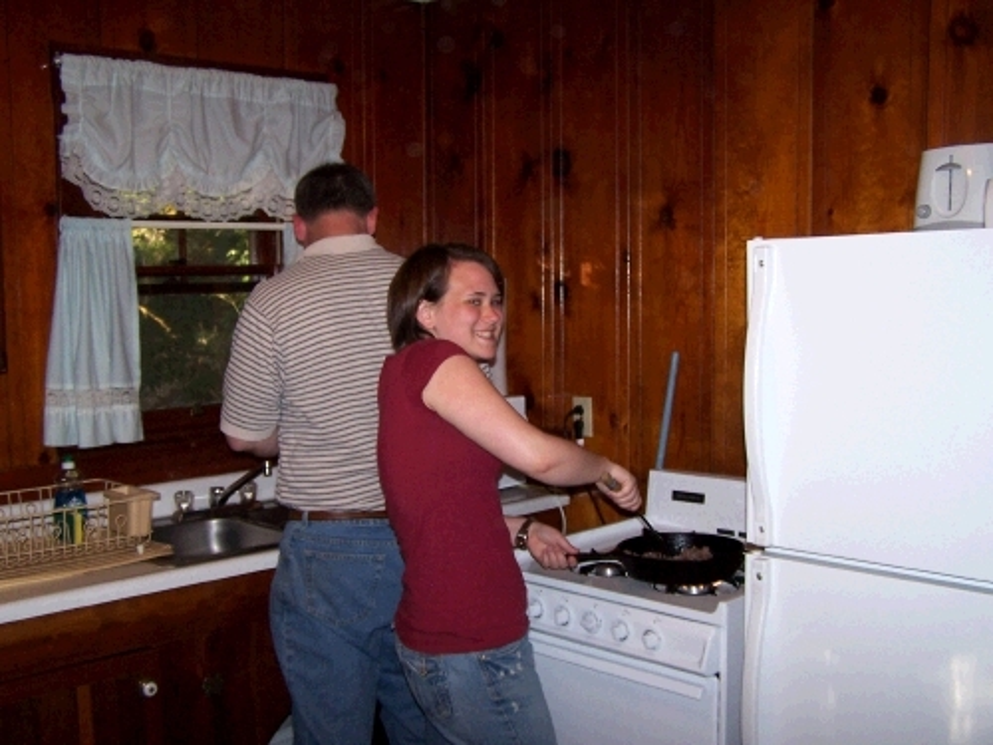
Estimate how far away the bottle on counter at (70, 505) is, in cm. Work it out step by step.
Opposite edges: (68, 455), (71, 544)
Real size: about 21.6 cm
Size in the image = sqrt((71 - 68)^2 + (544 - 455)^2) = 89 px
Focal length: about 1090 px
Depth = focal length * real size / size in the image = 1090 * 21.6 / 89 = 264.5 cm
